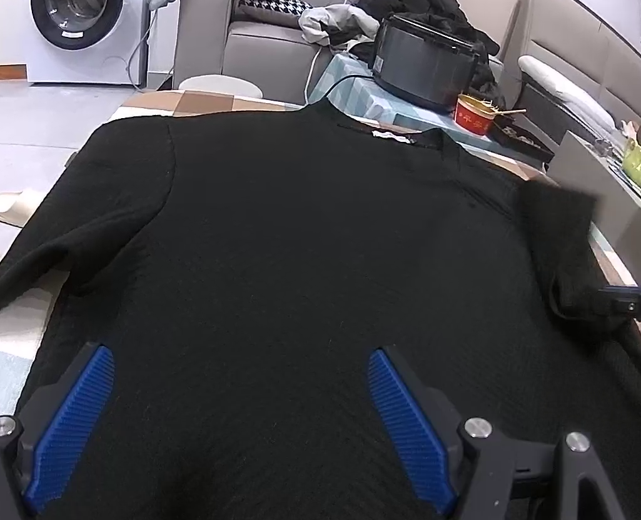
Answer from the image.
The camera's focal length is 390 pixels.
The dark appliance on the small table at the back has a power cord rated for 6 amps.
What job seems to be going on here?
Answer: Folding a black top
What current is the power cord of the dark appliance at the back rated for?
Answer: 6 amps
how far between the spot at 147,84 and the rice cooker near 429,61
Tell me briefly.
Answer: Around 144.9 centimeters.
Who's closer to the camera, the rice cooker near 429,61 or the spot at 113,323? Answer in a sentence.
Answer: The spot at 113,323 is closest.
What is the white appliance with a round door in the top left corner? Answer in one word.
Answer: Washer
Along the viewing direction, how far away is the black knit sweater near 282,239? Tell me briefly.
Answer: Somewhere near 28.8 centimeters.
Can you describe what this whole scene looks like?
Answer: A black long-sleeved top is spread out on a table with a checked covering, with blue-padded gripper fingers reaching in from the bottom. Behind it are a grey sofa, a small table holding a dark appliance and a red cup, and a white front-loading machine on a tiled floor.
